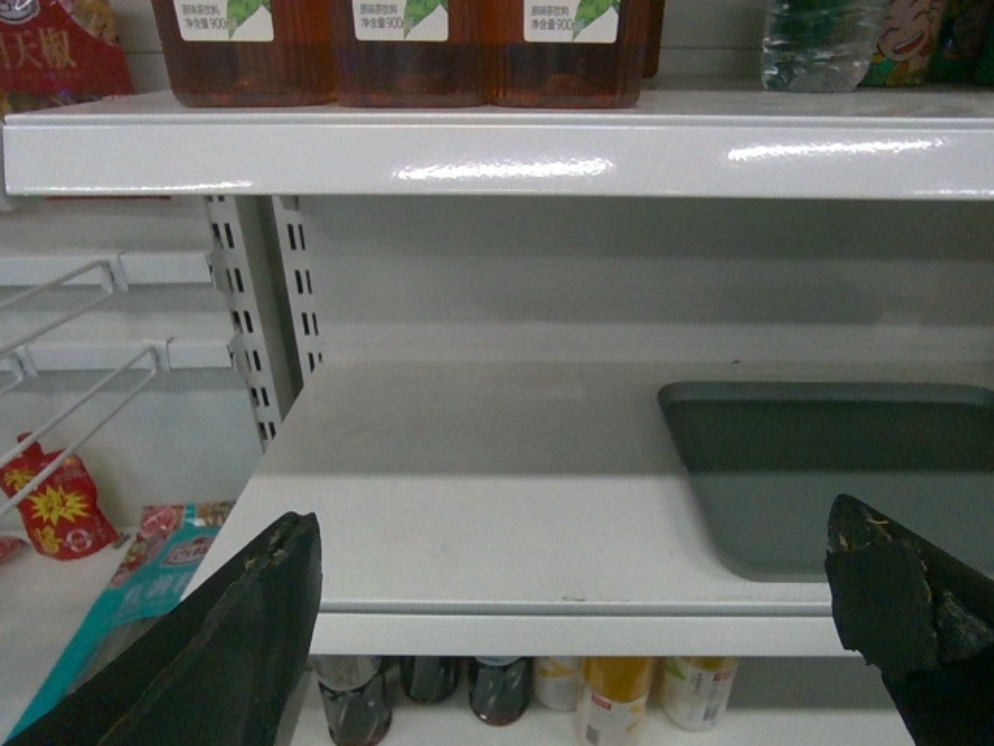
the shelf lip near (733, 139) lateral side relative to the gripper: Right
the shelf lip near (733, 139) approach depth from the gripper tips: 20.4 cm
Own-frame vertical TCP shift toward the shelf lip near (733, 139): Up
